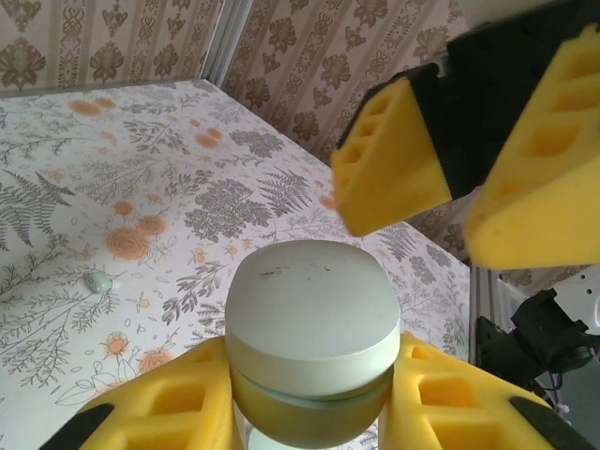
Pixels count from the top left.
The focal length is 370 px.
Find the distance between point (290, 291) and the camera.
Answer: 7.8 cm
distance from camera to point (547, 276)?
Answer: 75.2 cm
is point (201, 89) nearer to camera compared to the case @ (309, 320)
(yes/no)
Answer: no
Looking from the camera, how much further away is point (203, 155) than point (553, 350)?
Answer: 14.7 cm
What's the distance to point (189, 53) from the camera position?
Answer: 77.6 cm
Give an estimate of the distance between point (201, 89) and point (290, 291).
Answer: 77.7 cm
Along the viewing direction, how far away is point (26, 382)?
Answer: 26.0 cm
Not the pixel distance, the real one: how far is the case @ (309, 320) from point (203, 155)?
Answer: 55.6 cm
